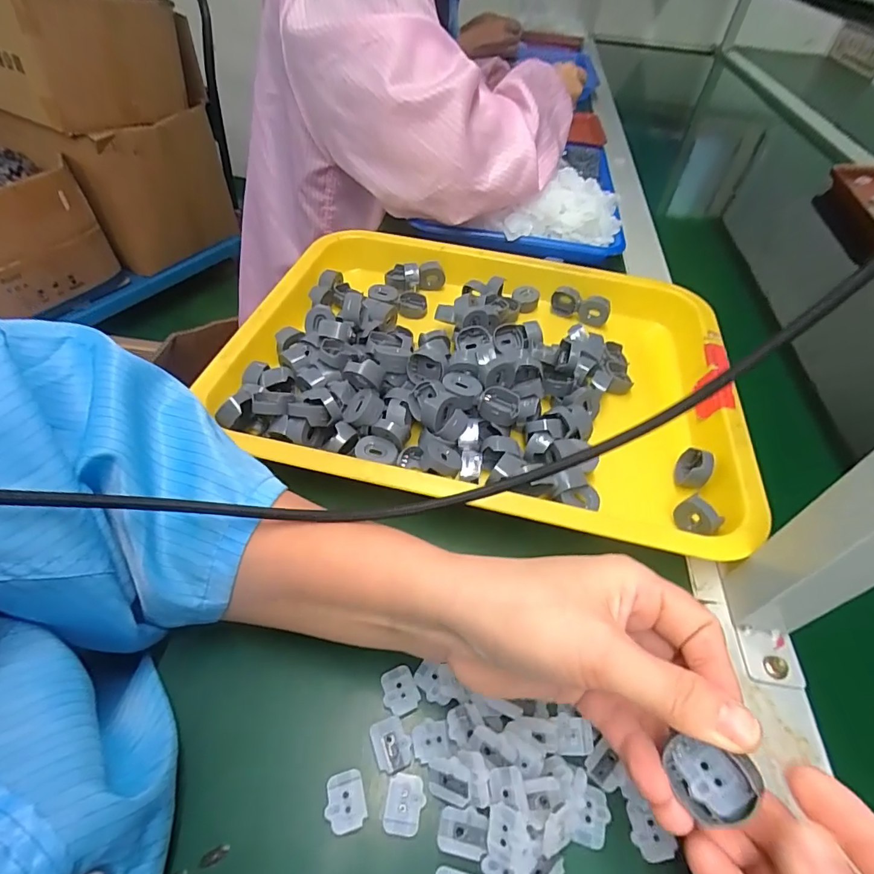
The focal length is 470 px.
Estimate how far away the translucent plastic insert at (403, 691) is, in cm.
23.9
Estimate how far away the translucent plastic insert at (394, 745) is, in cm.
22.3
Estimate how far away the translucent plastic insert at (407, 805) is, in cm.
20.8
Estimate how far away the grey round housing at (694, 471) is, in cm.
32.9
